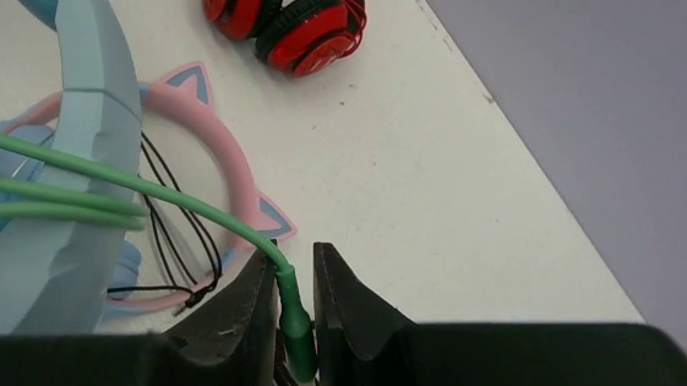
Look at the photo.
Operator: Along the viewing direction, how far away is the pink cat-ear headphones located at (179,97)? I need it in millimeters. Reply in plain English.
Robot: Relative to the camera, the pink cat-ear headphones located at (179,97) sits at a depth of 393 millimetres.
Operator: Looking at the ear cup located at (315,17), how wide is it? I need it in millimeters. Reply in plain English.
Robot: From the image, the width of the ear cup located at (315,17) is estimated at 40 millimetres.
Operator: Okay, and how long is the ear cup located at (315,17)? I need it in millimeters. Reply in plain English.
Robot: The actual length of the ear cup located at (315,17) is close to 90 millimetres.
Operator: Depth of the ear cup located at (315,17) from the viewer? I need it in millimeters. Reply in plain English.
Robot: From the lens, the ear cup located at (315,17) is about 408 millimetres away.
